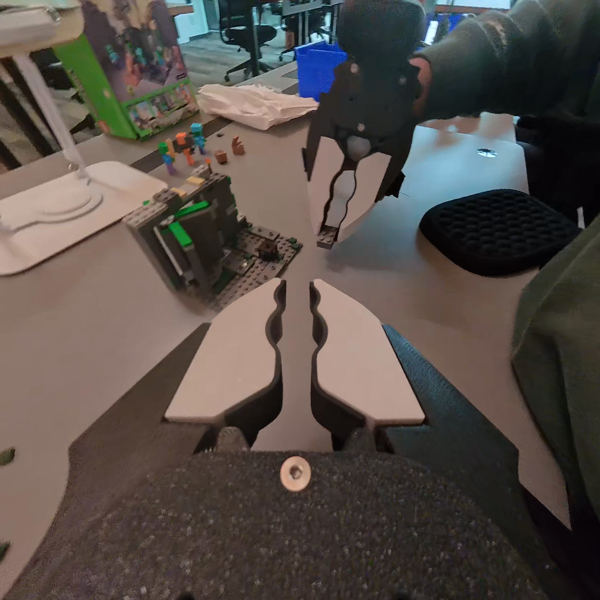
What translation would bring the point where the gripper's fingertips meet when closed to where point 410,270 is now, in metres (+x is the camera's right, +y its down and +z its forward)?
(0.127, -0.024, 0.143)

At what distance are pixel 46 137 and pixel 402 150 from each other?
9.836 feet

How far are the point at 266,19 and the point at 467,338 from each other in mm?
5144

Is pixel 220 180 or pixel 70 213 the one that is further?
pixel 70 213

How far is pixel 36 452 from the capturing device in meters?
0.17

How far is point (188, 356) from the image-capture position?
0.08 m

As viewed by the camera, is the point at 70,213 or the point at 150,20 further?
the point at 150,20

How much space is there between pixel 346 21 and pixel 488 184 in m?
0.39

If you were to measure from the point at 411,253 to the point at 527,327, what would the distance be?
13.3 centimetres

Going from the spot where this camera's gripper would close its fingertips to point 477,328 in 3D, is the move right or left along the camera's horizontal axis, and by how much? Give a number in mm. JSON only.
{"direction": "right", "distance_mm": 172}

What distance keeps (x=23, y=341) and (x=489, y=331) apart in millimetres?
428

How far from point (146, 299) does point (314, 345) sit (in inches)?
6.93

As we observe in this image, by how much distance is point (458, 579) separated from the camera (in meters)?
0.04

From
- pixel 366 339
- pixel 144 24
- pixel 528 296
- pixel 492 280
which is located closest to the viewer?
pixel 366 339

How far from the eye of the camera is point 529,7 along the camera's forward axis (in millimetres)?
231

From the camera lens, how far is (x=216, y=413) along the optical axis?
2.50 inches

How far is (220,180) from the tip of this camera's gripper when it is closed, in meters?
0.18

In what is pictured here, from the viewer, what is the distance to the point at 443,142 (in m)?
0.50

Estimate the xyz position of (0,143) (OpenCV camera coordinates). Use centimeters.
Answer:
(-155.5, -81.2, 130.7)

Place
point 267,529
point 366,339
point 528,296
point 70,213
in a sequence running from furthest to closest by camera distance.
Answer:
point 70,213, point 528,296, point 366,339, point 267,529

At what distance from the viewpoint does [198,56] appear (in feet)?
13.10

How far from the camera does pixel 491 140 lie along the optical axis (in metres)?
0.51

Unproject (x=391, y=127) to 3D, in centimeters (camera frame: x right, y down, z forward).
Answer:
(7.8, -14.8, 21.6)

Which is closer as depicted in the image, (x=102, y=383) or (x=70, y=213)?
(x=102, y=383)

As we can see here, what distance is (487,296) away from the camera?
0.27 m

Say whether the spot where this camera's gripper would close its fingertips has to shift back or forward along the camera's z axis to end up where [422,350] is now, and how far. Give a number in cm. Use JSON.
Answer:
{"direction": "forward", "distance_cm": 8.3}

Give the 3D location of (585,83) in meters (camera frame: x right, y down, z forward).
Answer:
(0.288, -0.218, 0.254)
